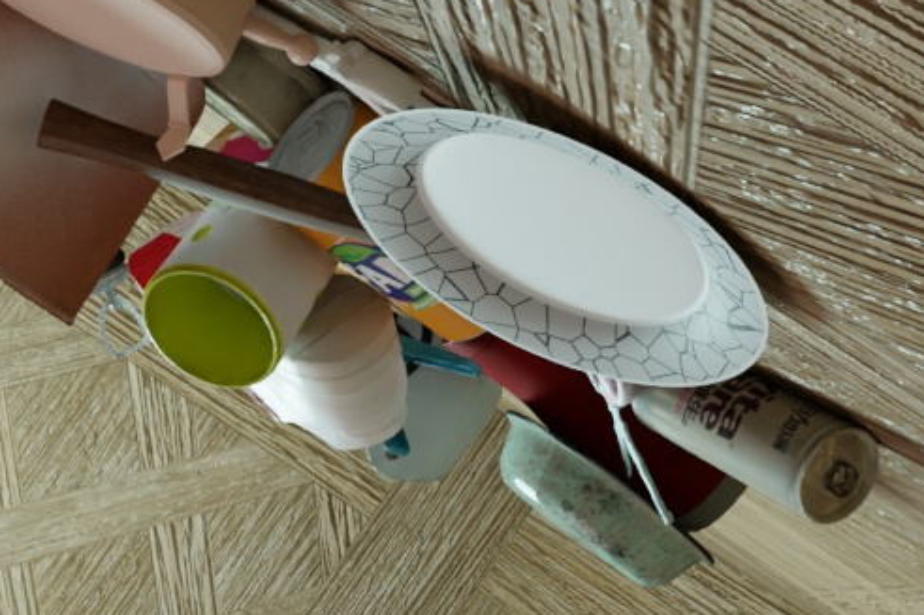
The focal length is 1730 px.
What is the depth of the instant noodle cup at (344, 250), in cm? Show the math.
Endpoints: (234, 134), (421, 311)
Real size ≈ 16.2 cm
Apparent size = √((421 − 234)² + (311 − 134)²) = 257 px
Distance from the camera = focal length × real size ÷ apparent size = 1730 × 16.2 ÷ 257 = 109.1 cm
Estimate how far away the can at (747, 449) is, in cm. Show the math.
Endpoints: (634, 388), (856, 510)
Real size ≈ 13.4 cm
Apparent size = √((856 − 634)² + (510 − 388)²) = 253 px
Distance from the camera = focal length × real size ÷ apparent size = 1730 × 13.4 ÷ 253 = 91.6 cm
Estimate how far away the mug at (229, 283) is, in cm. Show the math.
Endpoints: (278, 220), (182, 371)
Real size ≈ 9.9 cm
Apparent size = √((278 − 182)² + (371 − 220)²) = 179 px
Distance from the camera = focal length × real size ÷ apparent size = 1730 × 9.9 ÷ 179 = 95.7 cm
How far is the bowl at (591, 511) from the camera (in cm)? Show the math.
Endpoints: (506, 420), (707, 560)
Real size ≈ 15.4 cm
Apparent size = √((707 − 506)² + (560 − 420)²) = 245 px
Distance from the camera = focal length × real size ÷ apparent size = 1730 × 15.4 ÷ 245 = 108.7 cm
